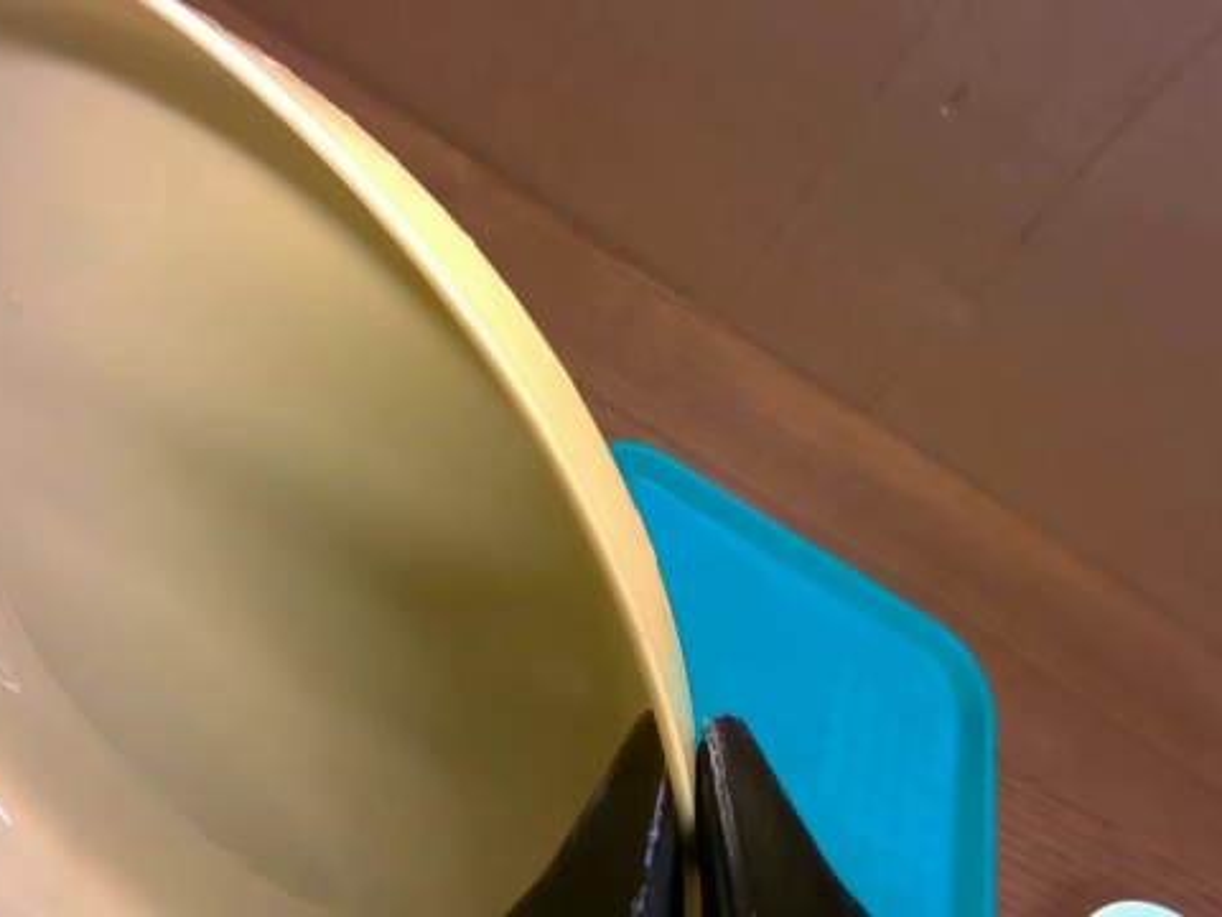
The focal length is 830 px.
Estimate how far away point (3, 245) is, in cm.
11.8
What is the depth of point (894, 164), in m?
0.576
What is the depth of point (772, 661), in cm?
47.2
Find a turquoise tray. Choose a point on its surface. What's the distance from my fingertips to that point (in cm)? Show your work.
Where the fingertips would meet: pixel (686, 759), depth ≈ 9.5 cm
Turquoise tray: pixel (851, 683), depth ≈ 48.9 cm
Forward = object depth - fingertip depth = 48.9 - 9.5 = 39.4 cm
Right of the fingertips ≈ 9.7 cm
Down from the fingertips ≈ 10.0 cm
Straight-line distance = √(forward² + right² + down²) = √(39.4² + 9.7² + 10.0²) = 41.8 cm
